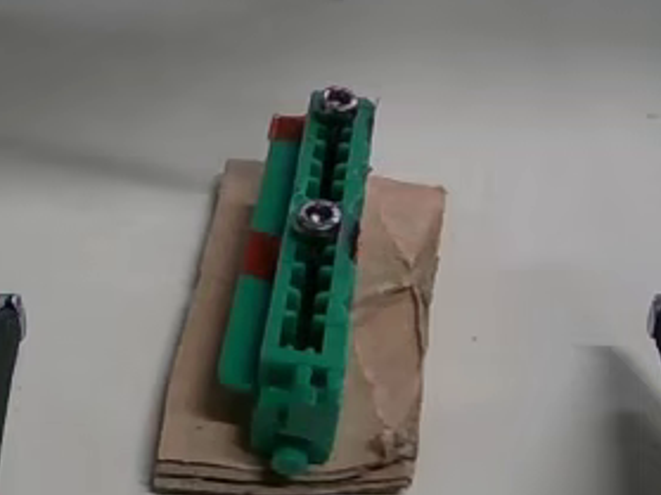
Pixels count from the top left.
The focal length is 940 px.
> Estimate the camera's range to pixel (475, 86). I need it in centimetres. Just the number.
14.9
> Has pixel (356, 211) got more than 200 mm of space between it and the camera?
no
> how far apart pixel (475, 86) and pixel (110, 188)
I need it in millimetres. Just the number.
60
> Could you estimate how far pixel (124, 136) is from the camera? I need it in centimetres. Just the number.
13.7
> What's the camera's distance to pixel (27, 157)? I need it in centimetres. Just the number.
13.2
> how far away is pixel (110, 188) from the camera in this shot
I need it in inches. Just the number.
5.1
